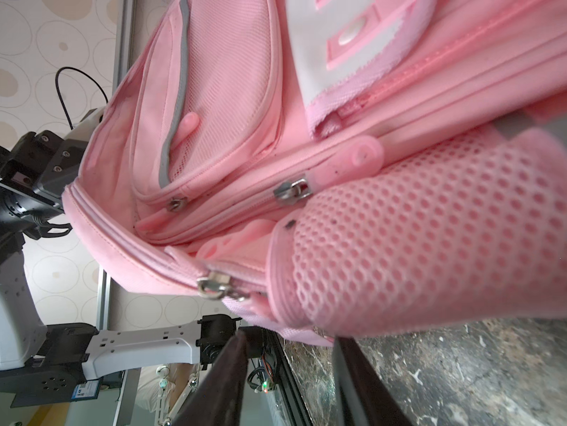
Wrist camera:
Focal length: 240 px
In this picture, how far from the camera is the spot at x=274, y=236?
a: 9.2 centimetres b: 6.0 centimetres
a: 9.2 centimetres
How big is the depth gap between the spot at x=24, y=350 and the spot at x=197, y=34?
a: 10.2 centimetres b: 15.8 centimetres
b: 15.8 centimetres
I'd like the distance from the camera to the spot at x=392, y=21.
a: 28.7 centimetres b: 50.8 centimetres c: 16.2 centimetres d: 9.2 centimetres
d: 9.2 centimetres
